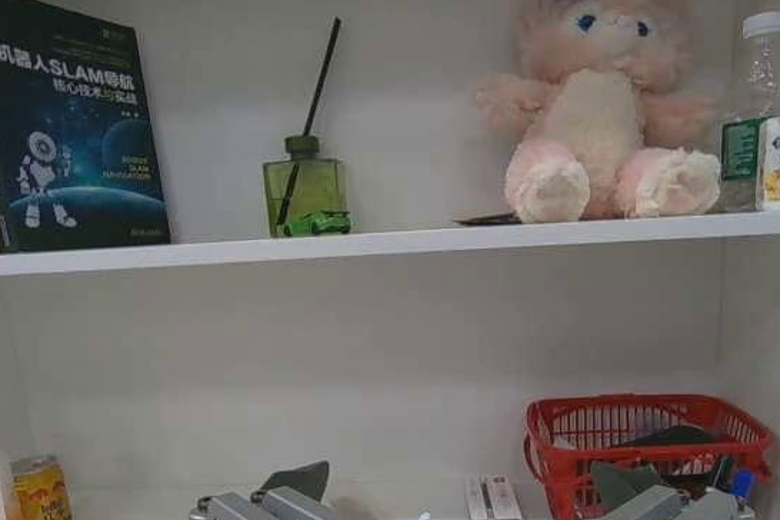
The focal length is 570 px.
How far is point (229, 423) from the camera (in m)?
0.745
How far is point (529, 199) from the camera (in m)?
0.485
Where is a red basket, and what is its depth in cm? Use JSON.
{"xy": [606, 422], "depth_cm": 71.1}
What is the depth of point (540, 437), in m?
0.592
